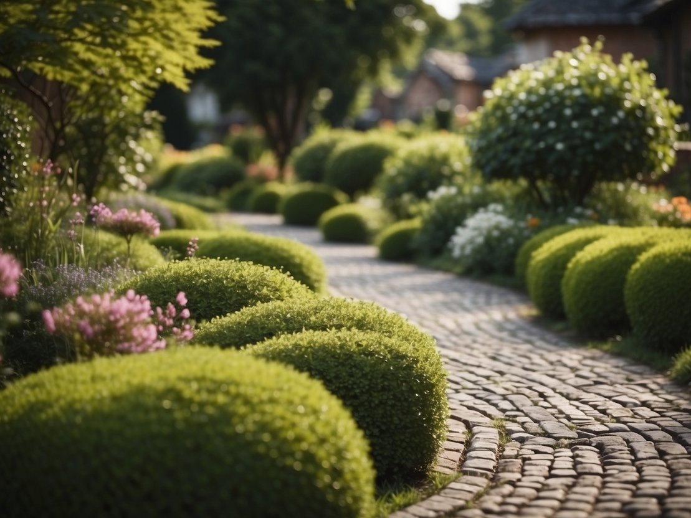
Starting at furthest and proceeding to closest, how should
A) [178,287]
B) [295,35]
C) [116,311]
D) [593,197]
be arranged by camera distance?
[295,35], [593,197], [178,287], [116,311]

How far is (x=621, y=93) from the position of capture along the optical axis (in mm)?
13498

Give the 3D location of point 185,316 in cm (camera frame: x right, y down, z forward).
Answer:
(-83, 30, 508)

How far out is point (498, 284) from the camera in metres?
13.5

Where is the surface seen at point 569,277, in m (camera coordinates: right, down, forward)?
(2.23, 0.18, 9.71)

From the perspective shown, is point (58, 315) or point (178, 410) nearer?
point (178, 410)

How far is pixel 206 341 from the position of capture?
5.60 metres

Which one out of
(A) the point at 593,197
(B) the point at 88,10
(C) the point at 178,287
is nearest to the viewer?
(C) the point at 178,287

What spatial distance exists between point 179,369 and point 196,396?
0.92 feet

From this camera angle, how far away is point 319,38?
1225 inches

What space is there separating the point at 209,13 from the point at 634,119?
629 cm

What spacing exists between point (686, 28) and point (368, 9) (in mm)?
12283

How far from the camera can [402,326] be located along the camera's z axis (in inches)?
232

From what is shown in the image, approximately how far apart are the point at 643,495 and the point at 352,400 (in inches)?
61.5

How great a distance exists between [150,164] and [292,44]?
1437 centimetres

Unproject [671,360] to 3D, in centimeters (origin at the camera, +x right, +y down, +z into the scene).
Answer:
(274, 86, 819)

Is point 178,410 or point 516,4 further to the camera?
point 516,4

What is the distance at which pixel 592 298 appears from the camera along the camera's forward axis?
9260mm

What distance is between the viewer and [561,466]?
18.2ft

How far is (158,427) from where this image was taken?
374 cm

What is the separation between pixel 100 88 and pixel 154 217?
1.89 meters

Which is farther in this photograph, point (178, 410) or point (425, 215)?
point (425, 215)

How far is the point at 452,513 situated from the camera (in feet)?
15.6
